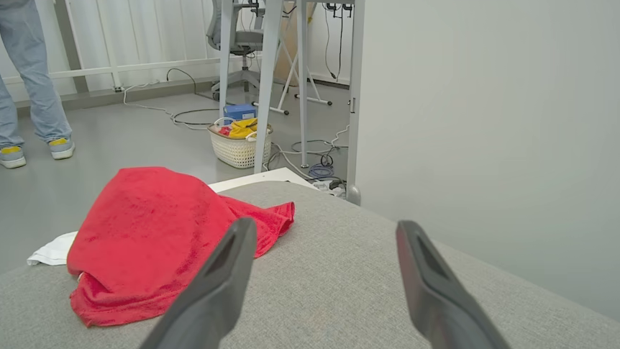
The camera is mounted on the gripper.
1. From the camera, how far is the person at 25,42? Tell me briefly.
About 1491 millimetres.
2. Has the garment at 149,240 got more than 200 millimetres of space between it and the camera? (Y/N)
Y
3. Please report the distance between the lens and the point at 582,227. Tell me briefly.
About 510 millimetres.
